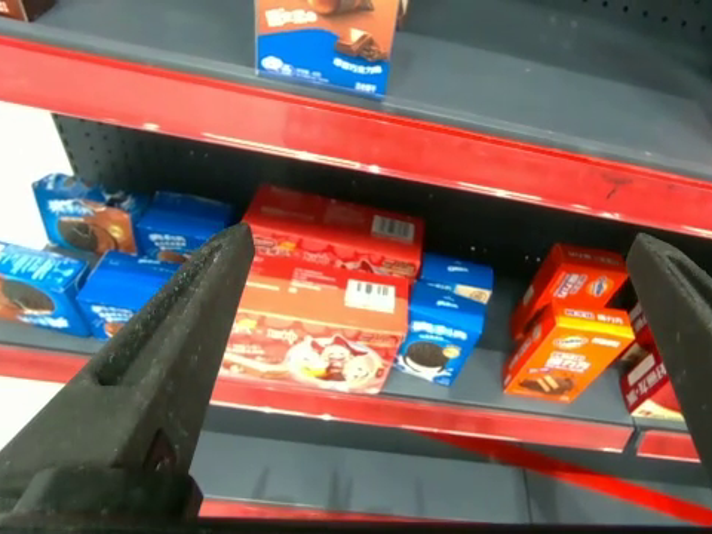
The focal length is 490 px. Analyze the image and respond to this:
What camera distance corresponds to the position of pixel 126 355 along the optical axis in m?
0.089

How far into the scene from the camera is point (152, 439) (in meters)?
0.081

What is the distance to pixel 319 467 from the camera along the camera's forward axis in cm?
98.0

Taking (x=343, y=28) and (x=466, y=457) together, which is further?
(x=466, y=457)

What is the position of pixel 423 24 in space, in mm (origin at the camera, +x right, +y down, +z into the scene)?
(63, -224, 444)

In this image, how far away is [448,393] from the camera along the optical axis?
682mm

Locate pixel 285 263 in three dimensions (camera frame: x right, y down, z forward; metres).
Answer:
(-0.089, -0.005, 0.640)

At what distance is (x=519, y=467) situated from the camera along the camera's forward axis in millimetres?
1021

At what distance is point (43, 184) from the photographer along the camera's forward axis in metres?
0.701

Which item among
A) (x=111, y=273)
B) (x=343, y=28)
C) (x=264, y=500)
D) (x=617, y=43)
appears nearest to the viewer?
(x=343, y=28)

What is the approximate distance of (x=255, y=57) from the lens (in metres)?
0.365

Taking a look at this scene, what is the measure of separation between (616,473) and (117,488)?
122.5 cm

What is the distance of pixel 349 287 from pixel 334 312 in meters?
0.046

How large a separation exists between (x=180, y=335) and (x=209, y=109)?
304 millimetres

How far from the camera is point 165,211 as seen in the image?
71.1cm

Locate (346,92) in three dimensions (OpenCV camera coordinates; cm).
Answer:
(-0.6, -12.5, 35.0)

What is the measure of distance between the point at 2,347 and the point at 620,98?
763 mm

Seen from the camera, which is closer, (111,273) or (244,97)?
(244,97)

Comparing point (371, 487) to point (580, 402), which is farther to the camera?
point (371, 487)

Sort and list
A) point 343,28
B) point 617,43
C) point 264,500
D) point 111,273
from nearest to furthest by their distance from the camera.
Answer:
point 343,28 < point 617,43 < point 111,273 < point 264,500

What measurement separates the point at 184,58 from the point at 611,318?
1.764 ft

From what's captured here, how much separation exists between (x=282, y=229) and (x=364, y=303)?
0.143m

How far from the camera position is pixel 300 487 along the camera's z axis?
3.130ft
